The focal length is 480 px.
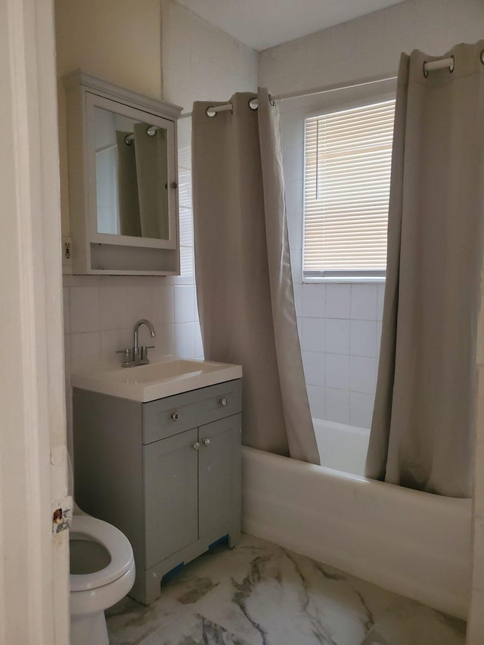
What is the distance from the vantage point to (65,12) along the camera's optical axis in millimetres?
1923

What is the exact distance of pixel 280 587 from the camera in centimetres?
187

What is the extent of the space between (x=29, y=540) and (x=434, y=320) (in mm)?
1527

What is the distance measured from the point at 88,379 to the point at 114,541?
25.5 inches

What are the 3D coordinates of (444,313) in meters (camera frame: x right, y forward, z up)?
(0.74, 1.74, 0.03)

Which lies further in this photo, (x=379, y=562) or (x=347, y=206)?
(x=347, y=206)

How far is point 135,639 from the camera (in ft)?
5.31

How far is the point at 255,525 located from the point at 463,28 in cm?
258

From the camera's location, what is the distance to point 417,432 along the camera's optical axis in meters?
1.87

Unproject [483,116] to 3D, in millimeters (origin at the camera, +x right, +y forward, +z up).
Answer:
(839, 1656, 717)

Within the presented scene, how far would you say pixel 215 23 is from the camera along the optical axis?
2609mm

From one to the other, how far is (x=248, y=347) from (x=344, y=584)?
3.45ft

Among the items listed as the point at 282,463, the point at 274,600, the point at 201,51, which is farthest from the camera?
the point at 201,51

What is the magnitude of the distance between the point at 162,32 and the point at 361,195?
4.38ft

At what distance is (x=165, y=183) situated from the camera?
2348 mm

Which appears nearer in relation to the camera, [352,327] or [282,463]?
[282,463]

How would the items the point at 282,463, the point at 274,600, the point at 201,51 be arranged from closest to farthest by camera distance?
the point at 274,600, the point at 282,463, the point at 201,51

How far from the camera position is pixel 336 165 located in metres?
2.79

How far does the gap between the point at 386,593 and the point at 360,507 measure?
1.06ft

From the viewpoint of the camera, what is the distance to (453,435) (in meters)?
1.75

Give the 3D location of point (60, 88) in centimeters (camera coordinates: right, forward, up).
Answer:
(-74, 193, 95)

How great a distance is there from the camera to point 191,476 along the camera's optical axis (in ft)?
6.36

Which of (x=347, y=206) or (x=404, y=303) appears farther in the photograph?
(x=347, y=206)
